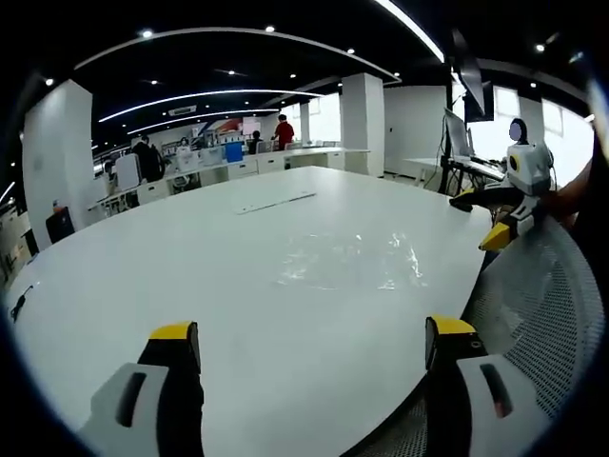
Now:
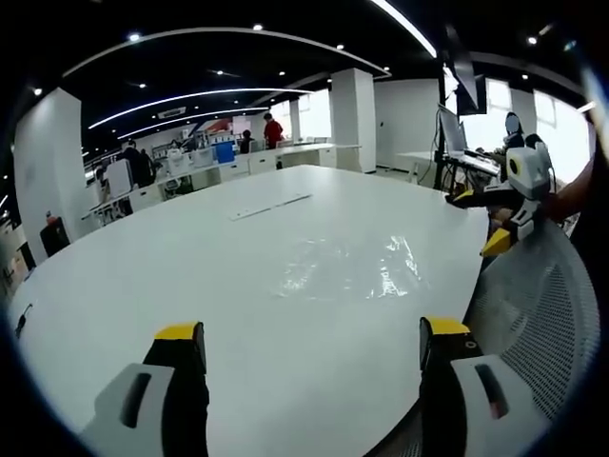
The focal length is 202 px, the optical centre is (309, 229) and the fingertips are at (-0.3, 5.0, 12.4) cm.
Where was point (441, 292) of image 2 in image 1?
[441, 289]
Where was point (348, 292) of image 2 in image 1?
[349, 286]
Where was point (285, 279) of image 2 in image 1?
[286, 268]
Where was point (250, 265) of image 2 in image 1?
[252, 255]
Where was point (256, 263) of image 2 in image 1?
[258, 253]
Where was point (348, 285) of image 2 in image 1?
[349, 278]
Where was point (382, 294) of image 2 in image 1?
[381, 288]
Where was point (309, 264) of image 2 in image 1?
[311, 255]
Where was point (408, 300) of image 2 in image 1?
[409, 296]
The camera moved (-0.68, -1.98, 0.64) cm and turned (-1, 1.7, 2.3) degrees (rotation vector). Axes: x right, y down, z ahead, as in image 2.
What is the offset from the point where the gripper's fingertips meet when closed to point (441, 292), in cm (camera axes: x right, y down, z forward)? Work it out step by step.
Match in image 1: (441, 289)
Lens distortion: too large to triangulate
Depth by eye: about 25.9 cm
Right of the camera: about 20.9 cm
Down from the camera: about 10.1 cm
From the fingertips = (right, down, depth) - fingertips = (20.9, 10.1, 25.9) - (-0.3, 5.0, 12.4) = (21.2, 5.1, 13.5) cm
Would the fingertips close on that exact spot? no
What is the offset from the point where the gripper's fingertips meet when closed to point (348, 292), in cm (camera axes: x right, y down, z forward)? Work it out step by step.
Match in image 1: (349, 286)
Lens distortion: too large to triangulate
Depth by eye: about 29.0 cm
Right of the camera: about 5.9 cm
Down from the camera: about 9.6 cm
From the fingertips = (right, down, depth) - fingertips = (5.9, 9.6, 29.0) - (-0.3, 5.0, 12.4) = (6.2, 4.6, 16.6) cm
Would the fingertips close on that exact spot? no
